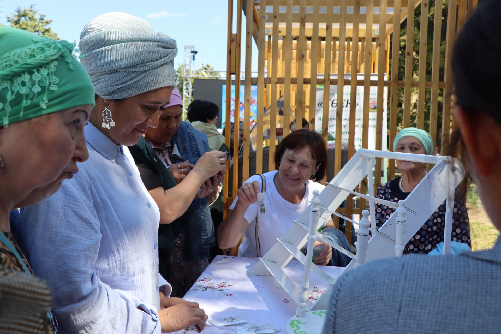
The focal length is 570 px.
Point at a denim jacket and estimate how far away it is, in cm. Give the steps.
Pixel: (198, 206)
Edges: (186, 122), (201, 259)
Size in the image = sqrt((201 - 186)^2 + (259 - 122)^2) = 138 px
Real size ≈ 64.1 cm
Depth = focal length * real size / size in the image = 570 * 64.1 / 138 = 264.8 cm
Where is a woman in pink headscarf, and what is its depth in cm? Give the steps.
Pixel: (197, 216)
Edges: (174, 87), (183, 295)
Size in the image = sqrt((183 - 174)^2 + (295 - 87)^2) = 208 px
Real size ≈ 94.0 cm
Depth = focal length * real size / size in the image = 570 * 94.0 / 208 = 257.6 cm
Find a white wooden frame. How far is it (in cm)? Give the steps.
Pixel: (381, 237)
Edges: (248, 273), (462, 167)
Size in the image = sqrt((462 - 248)^2 + (273 - 167)^2) = 239 px
Real size ≈ 86.8 cm
Depth = focal length * real size / size in the image = 570 * 86.8 / 239 = 207.0 cm
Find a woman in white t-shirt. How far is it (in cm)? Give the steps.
Pixel: (279, 197)
Edges: (239, 255), (321, 136)
Size in the image = sqrt((321 - 239)^2 + (255 - 136)^2) = 145 px
Real size ≈ 71.2 cm
Depth = focal length * real size / size in the image = 570 * 71.2 / 145 = 279.9 cm
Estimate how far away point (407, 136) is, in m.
3.33
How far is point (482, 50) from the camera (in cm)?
112.4
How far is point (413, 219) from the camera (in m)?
1.95
